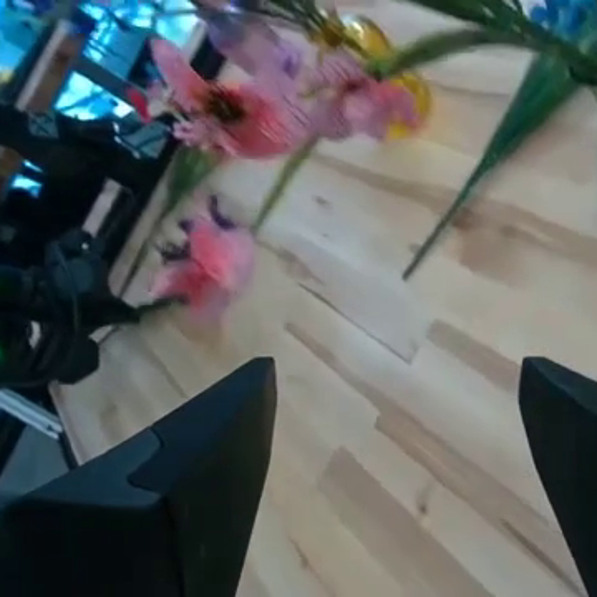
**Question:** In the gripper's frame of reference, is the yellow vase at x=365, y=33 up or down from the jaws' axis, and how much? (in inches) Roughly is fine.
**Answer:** 4 inches up.

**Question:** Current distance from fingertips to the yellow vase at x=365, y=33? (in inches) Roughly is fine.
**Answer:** 16 inches.

